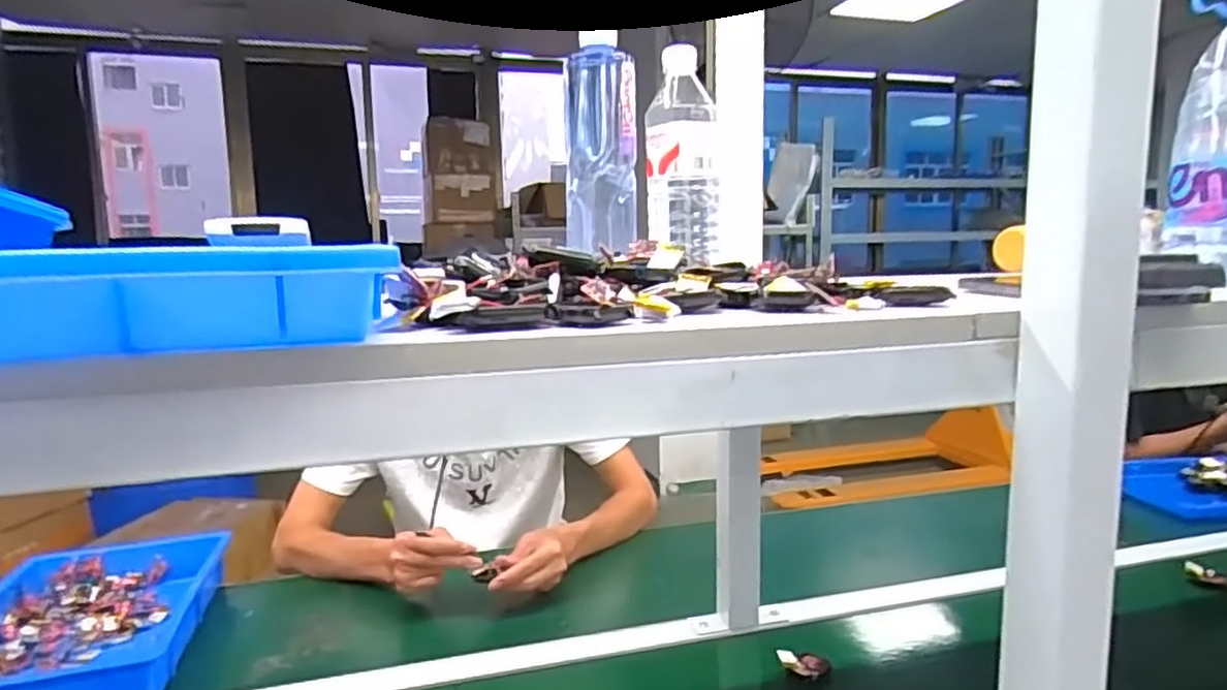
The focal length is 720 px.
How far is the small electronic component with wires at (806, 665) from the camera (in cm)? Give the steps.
Endpoints: (778, 662), (831, 669)
Physical size ≈ 5.8 cm
Size in the image = sqrt((831 - 778)^2 + (669 - 662)^2) = 53 px
Depth = focal length * physical size / size in the image = 720 * 5.8 / 53 = 78.8 cm
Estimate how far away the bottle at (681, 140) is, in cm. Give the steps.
Endpoints: (683, 43), (690, 262)
Physical size ≈ 21.1 cm
Size in the image = sqrt((690 - 683)^2 + (262 - 43)^2) = 219 px
Depth = focal length * physical size / size in the image = 720 * 21.1 / 219 = 69.4 cm
